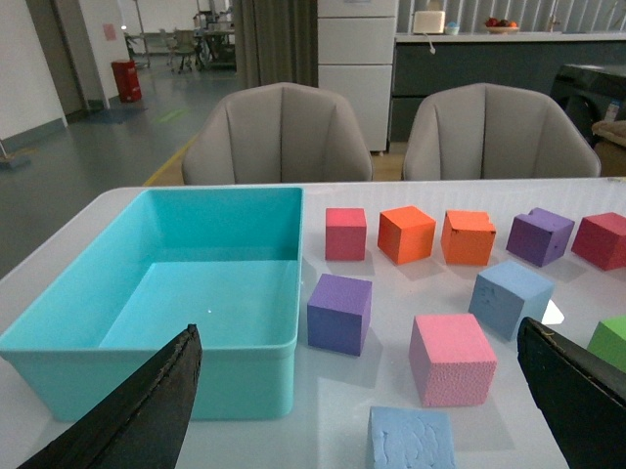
Operator: How do the surface at (411, 263) and the surface at (513, 176) compare, which is closer to the camera? Use a full sentence.
Robot: From the camera's viewpoint, the closer of the surface at (411, 263) and the surface at (513, 176) is the surface at (411, 263).
Operator: How far is it from the surface at (125, 239) over to the surface at (282, 203)? Use a full sentence.
Robot: The surface at (125, 239) and the surface at (282, 203) sit about 21.9 centimetres from each other.
Operator: Which one is more in the foreground, the surface at (262, 107) or the surface at (623, 307)? Use a full sentence.
Robot: Between the surface at (262, 107) and the surface at (623, 307), the lens is nearest to the surface at (623, 307).
Operator: closer one? the surface at (125, 239) / the surface at (510, 299)
Use a full sentence.
Robot: Of the surface at (125, 239) and the surface at (510, 299), the one in front from the camera's view is the surface at (510, 299).
Operator: Check: the surface at (282, 203) nearer than 28 centimetres to camera? Reply YES or NO.
Robot: NO
Operator: What's the distance between the surface at (623, 307) and the surface at (262, 107)? Reply in plain English.
Robot: Straight-line distance, the surface at (623, 307) to the surface at (262, 107): 87.3 centimetres.
Operator: Based on this photo, what's the distance between the surface at (513, 176) and the surface at (411, 263)? Use a full sentence.
Robot: The direct distance between the surface at (513, 176) and the surface at (411, 263) works out to 64.0 centimetres.
